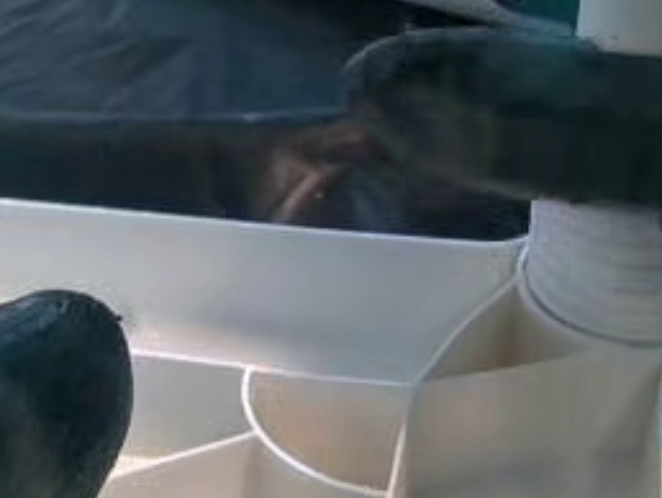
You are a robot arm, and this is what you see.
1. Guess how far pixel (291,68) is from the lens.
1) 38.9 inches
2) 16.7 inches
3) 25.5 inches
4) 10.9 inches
2
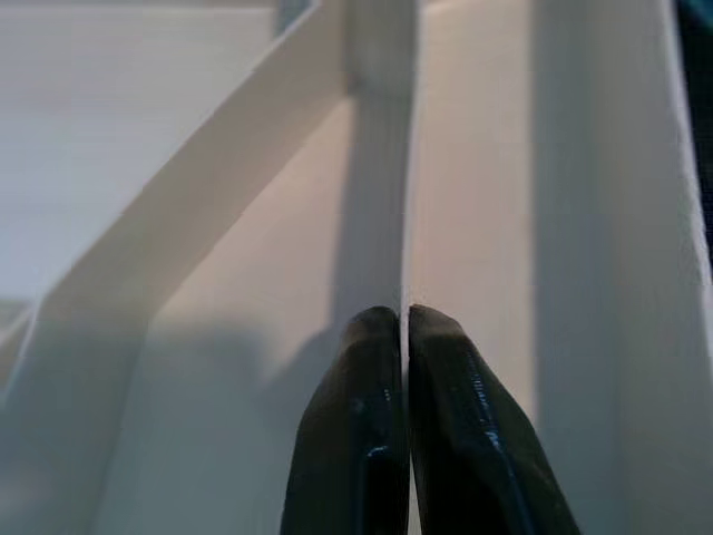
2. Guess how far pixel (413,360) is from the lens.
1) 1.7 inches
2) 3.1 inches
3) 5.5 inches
2
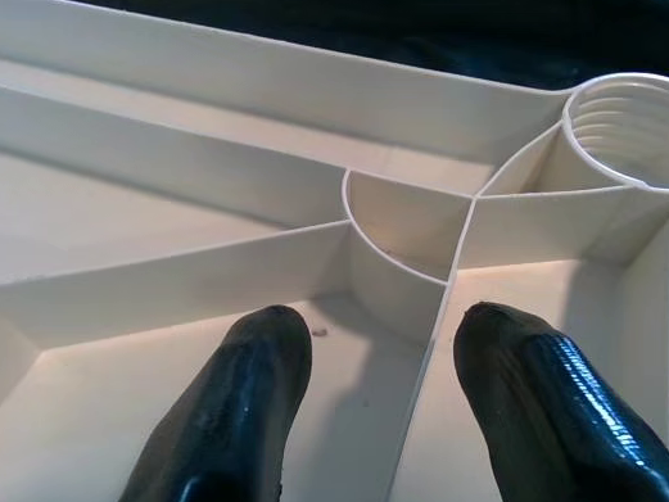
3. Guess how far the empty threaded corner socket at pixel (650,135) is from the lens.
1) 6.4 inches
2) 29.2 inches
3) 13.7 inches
1
